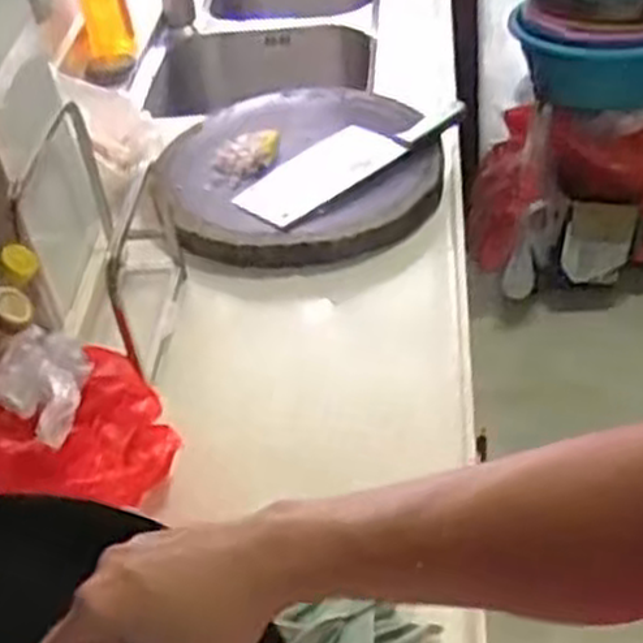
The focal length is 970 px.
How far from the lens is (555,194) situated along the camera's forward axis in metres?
1.999

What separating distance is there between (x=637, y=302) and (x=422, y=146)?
114.2 centimetres

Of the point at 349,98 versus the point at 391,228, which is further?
the point at 349,98

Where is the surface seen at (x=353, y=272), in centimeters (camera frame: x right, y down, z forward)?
(3.8, -5.7, 115.2)

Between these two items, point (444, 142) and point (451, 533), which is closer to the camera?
point (451, 533)

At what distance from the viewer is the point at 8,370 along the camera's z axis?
2.994ft

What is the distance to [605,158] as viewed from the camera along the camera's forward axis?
6.528 ft

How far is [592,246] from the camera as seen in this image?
208.3 cm

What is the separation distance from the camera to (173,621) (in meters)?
0.439

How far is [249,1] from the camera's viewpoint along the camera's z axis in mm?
2261

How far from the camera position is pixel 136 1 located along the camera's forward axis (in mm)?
2053

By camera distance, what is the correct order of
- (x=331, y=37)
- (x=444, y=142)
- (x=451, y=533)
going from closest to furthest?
(x=451, y=533) < (x=444, y=142) < (x=331, y=37)

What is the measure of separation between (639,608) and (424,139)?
89.7cm

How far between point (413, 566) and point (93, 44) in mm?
1457

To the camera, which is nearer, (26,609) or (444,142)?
(26,609)

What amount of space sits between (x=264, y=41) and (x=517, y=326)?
84.0 centimetres

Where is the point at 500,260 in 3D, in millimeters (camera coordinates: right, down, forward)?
(381, -129, 2073)

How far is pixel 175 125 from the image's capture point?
1370 mm

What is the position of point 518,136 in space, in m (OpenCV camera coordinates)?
(0.457, -0.429, 2.271)

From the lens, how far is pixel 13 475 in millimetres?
780

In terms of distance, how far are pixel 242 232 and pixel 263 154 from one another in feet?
0.594

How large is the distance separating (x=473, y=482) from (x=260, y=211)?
30.12 inches

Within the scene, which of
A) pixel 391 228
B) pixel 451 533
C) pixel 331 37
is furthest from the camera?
pixel 331 37
